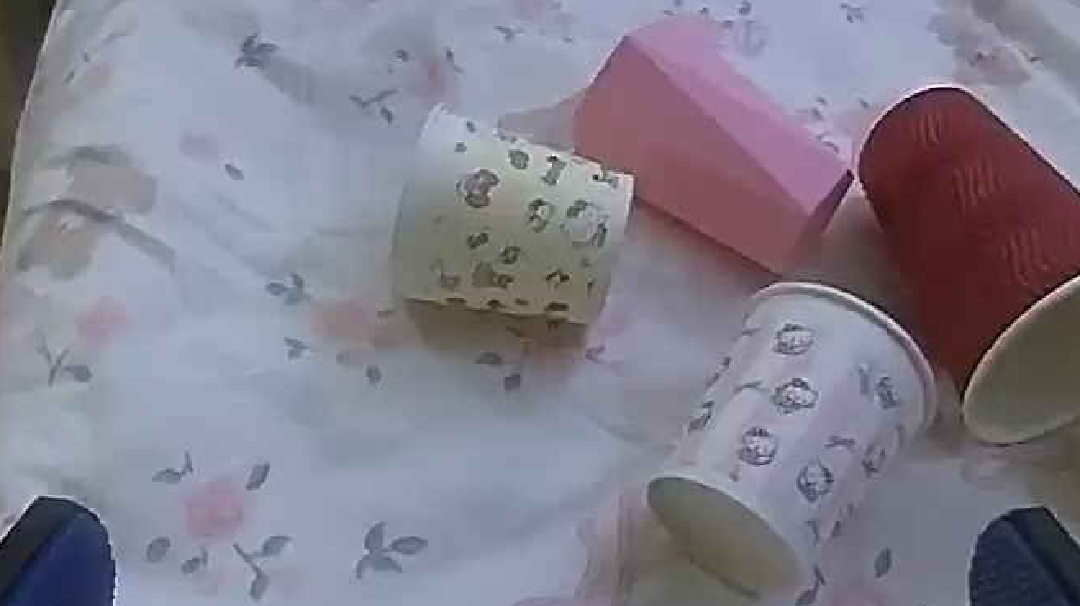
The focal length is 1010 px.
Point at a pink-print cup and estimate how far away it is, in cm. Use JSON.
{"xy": [820, 395], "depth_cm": 26.8}
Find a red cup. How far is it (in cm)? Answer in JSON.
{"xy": [1038, 305], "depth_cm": 28.2}
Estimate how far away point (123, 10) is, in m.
0.430
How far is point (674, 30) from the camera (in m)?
0.383
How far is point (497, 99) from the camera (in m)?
0.431
